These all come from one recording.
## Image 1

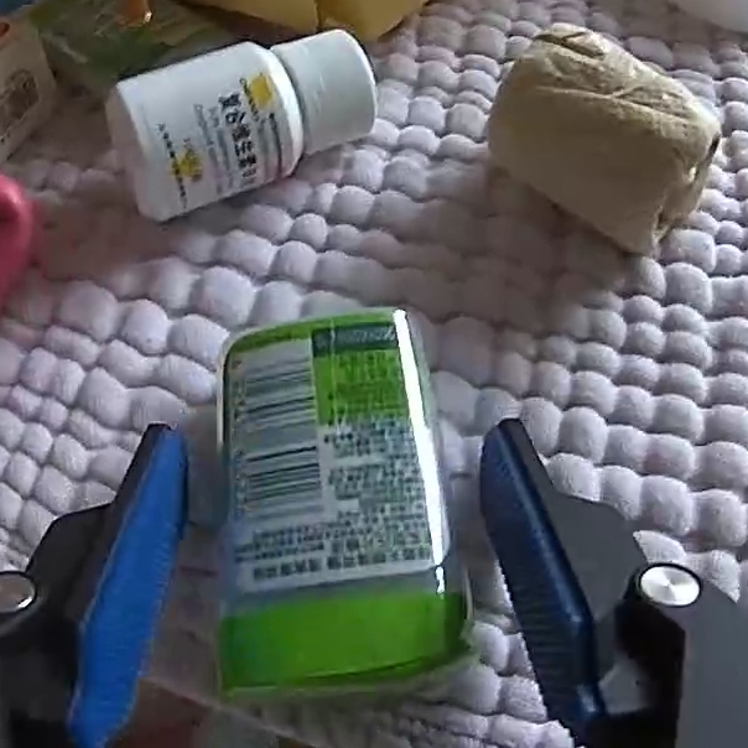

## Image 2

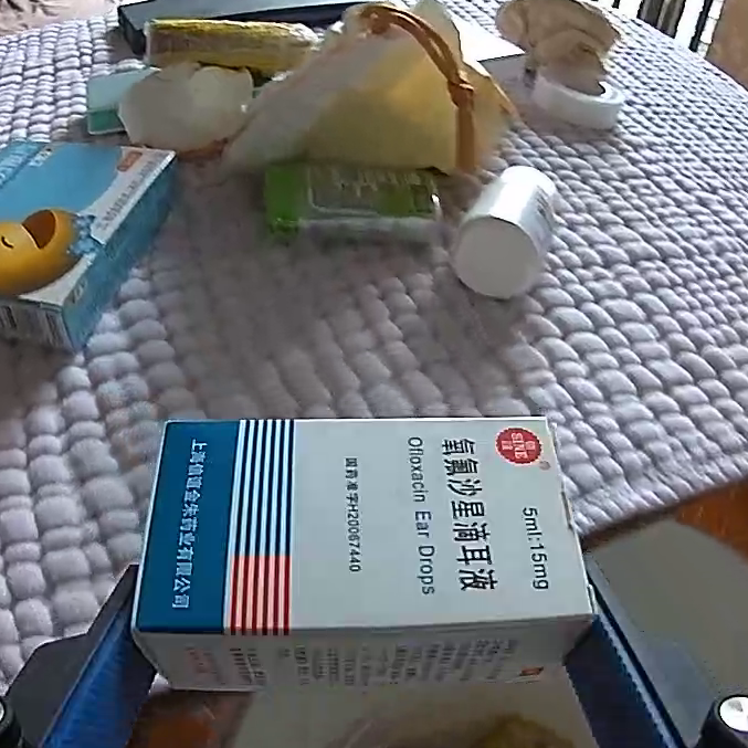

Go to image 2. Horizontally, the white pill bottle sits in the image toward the right.
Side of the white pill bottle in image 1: left.
